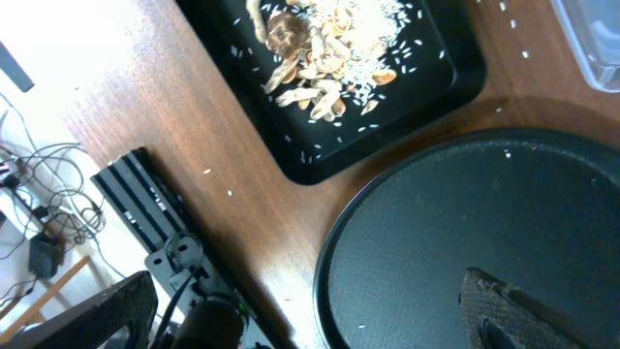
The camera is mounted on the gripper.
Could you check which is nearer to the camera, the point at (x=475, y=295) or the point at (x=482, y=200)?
The point at (x=475, y=295) is closer to the camera.
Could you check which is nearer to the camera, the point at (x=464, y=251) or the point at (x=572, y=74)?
The point at (x=572, y=74) is closer to the camera.
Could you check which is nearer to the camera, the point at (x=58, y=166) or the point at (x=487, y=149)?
The point at (x=487, y=149) is closer to the camera.
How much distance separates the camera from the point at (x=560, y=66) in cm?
The point at (x=560, y=66) sits about 27.5 cm away.
